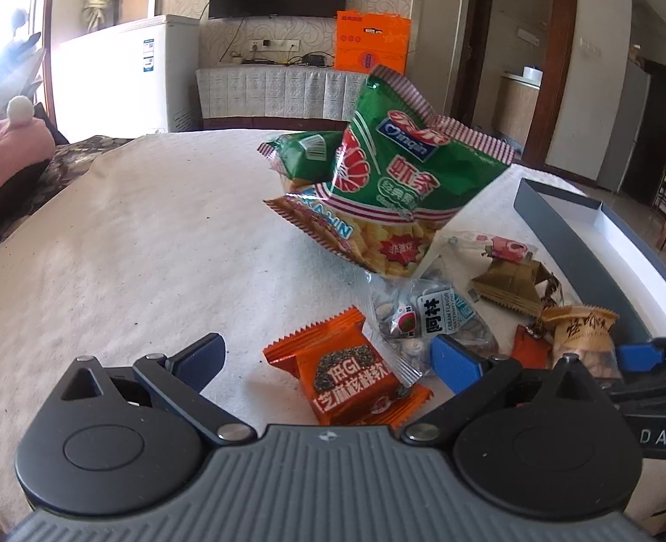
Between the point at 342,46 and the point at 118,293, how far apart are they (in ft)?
6.749

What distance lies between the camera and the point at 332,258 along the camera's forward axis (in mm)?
272

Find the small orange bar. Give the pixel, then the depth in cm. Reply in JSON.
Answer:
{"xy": [352, 379], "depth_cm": 13.2}

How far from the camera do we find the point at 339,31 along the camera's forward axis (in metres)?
1.588

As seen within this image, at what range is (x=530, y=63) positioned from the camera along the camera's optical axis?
280.0cm

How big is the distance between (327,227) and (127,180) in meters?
0.351

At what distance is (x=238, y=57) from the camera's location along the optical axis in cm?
204.7

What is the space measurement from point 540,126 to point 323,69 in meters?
2.248

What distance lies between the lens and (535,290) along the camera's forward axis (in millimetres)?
219

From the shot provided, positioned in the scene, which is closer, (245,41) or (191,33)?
(191,33)

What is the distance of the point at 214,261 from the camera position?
10.03 inches

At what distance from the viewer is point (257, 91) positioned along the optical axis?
185.5 centimetres

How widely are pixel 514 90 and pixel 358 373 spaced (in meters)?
4.035

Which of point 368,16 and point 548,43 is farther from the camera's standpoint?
point 548,43

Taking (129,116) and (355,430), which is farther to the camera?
(129,116)

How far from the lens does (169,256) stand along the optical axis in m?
0.253

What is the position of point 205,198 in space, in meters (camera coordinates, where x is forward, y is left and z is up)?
(0.340, 0.146, 0.083)

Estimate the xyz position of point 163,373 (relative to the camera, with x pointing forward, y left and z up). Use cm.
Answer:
(8.1, 5.0, -3.0)
